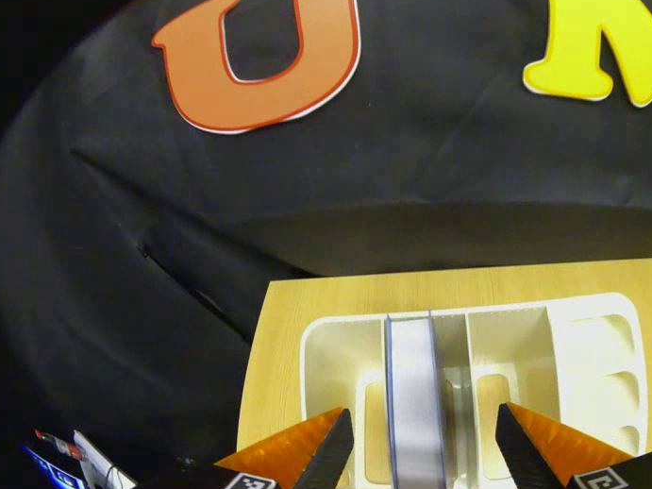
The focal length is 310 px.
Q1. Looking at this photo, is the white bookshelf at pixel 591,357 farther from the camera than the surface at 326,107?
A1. No

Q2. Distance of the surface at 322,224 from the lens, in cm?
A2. 42.1 cm

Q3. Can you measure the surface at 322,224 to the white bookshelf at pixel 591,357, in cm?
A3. 36.9 cm

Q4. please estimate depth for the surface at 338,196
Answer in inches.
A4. 14.8 in

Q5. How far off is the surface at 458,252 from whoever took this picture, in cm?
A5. 40.8 cm

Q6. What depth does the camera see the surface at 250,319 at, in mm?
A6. 763 mm

